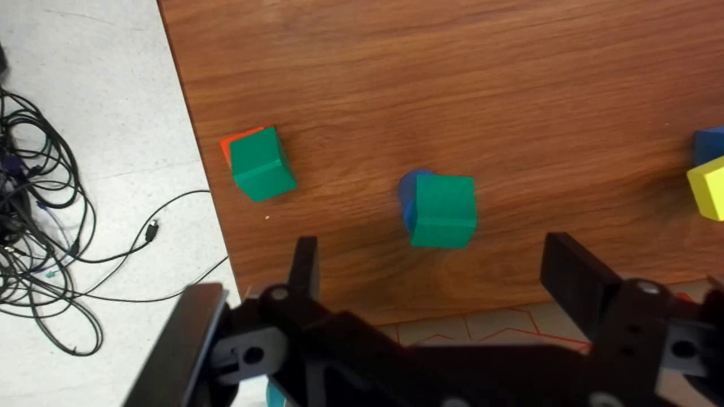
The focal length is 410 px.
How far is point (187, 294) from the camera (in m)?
0.109
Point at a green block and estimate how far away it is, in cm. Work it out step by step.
Pixel: (264, 180)
Endpoints: (247, 136), (272, 197)
Size in pixels = sqrt((272 - 247)**2 + (197 - 136)**2) = 66 px
Physical size ~ 4.1 cm
Distance = focal length * physical size / size in pixels = 410 * 4.1 / 66 = 25.5 cm
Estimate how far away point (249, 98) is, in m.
0.285
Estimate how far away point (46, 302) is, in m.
1.219
